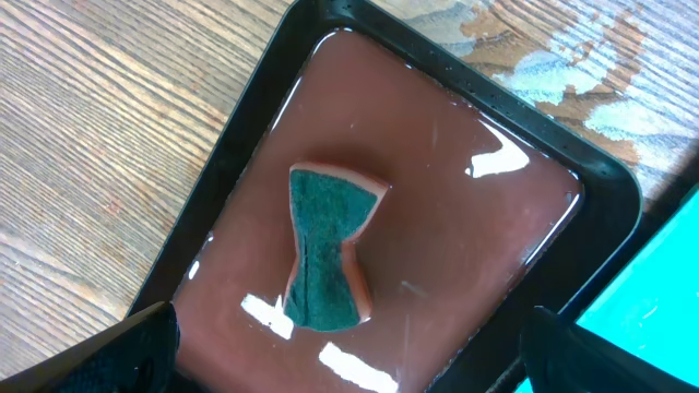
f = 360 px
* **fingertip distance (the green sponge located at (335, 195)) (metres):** 0.100
